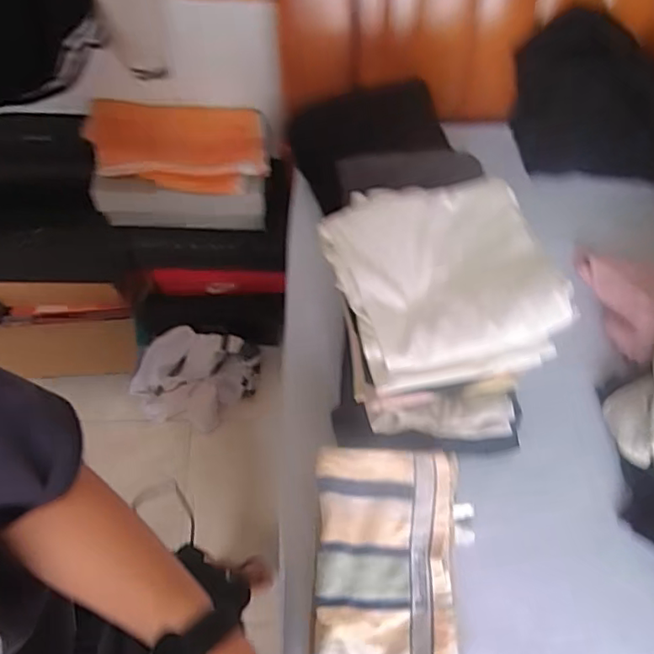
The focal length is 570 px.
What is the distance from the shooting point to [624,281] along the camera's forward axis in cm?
92.1

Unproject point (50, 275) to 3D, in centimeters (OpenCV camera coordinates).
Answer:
(-61.9, -9.8, 133.8)

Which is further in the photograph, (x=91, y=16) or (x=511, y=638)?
(x=91, y=16)

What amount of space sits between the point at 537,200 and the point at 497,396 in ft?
1.53

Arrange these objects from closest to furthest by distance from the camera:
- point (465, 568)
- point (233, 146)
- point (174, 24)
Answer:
1. point (465, 568)
2. point (174, 24)
3. point (233, 146)

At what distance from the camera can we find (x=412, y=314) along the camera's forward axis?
69.6 cm

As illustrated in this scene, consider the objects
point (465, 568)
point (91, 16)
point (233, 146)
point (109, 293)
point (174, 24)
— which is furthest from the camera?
point (109, 293)

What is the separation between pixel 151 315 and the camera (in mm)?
1510

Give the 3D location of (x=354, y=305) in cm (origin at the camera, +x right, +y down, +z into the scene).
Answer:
(3.5, -1.8, 71.2)

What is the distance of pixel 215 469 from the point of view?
1.36m

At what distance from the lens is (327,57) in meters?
1.17

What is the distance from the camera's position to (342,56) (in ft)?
3.83

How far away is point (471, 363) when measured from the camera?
676mm

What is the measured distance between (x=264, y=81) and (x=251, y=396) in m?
0.70

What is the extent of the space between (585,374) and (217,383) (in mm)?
895

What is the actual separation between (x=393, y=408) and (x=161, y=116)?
2.808 feet

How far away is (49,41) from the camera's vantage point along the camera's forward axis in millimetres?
1009

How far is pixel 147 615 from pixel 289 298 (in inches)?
39.05

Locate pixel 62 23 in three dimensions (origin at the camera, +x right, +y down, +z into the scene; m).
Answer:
(-0.403, -0.447, 0.987)

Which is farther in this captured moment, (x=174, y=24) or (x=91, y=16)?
(x=174, y=24)

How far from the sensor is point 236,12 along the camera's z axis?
1.08 m

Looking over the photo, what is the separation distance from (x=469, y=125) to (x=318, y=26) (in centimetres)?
31.5

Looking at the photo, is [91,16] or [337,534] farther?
[91,16]
